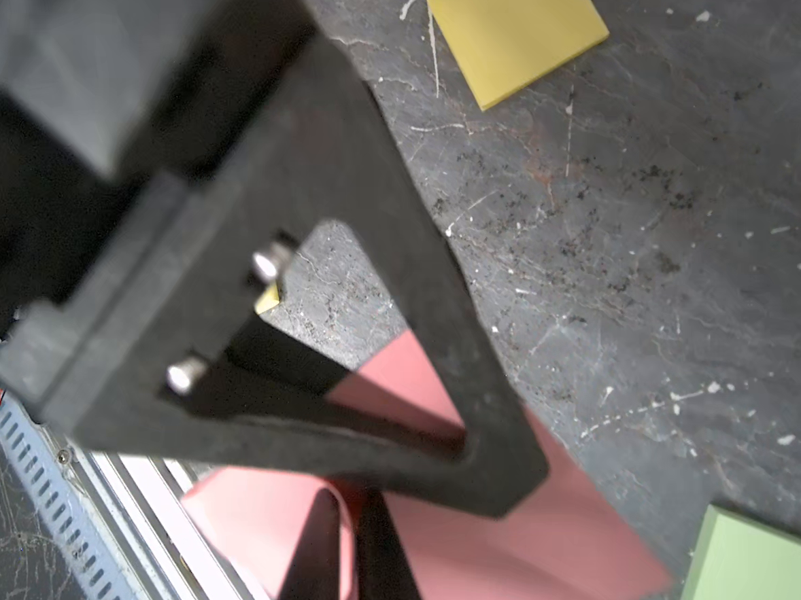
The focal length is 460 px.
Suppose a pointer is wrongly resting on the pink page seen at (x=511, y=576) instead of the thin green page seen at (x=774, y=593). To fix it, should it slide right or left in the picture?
right

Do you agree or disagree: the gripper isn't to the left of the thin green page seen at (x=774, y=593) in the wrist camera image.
disagree

